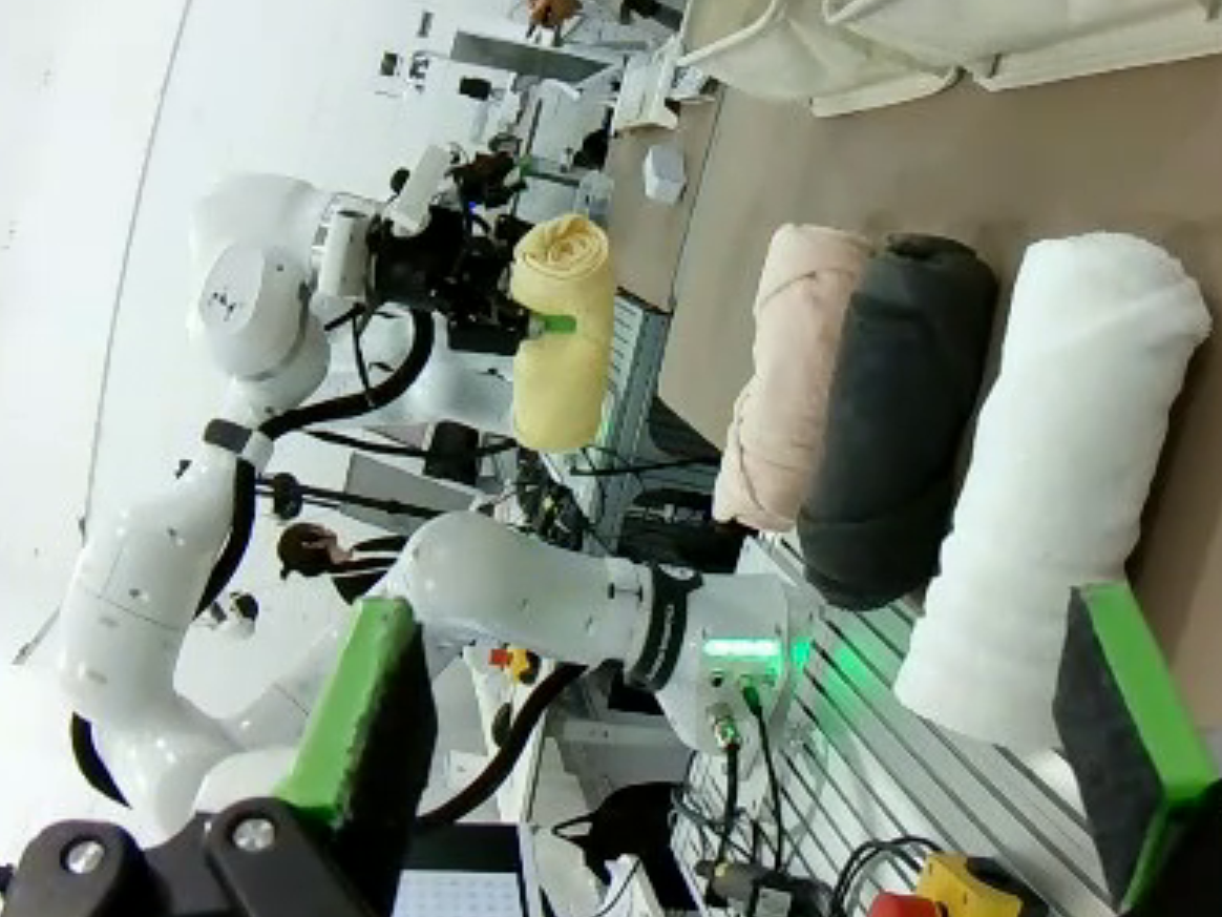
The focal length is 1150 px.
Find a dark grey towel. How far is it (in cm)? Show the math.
Pixel: (924, 310)
Opposite edges: (855, 606), (938, 240)
Size in pixels = sqrt((938 - 855)^2 + (606 - 240)^2) = 375 px
Physical size: about 20.6 cm
Depth = focal length * physical size / size in pixels = 1150 * 20.6 / 375 = 63.2 cm
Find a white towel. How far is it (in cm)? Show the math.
Pixel: (1113, 319)
Opposite edges: (970, 732), (1135, 238)
Size in pixels = sqrt((1135 - 970)^2 + (732 - 238)^2) = 521 px
Physical size: about 20.9 cm
Depth = focal length * physical size / size in pixels = 1150 * 20.9 / 521 = 46.1 cm
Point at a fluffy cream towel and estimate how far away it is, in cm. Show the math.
Pixel: (810, 278)
Opposite edges: (749, 523), (825, 227)
Size in pixels = sqrt((825 - 749)^2 + (523 - 227)^2) = 306 px
Physical size: about 20.7 cm
Depth = focal length * physical size / size in pixels = 1150 * 20.7 / 306 = 77.8 cm
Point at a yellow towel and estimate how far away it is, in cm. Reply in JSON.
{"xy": [565, 256], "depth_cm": 90.5}
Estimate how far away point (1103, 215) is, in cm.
56.0
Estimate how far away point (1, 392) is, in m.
4.347
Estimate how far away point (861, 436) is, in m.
0.611
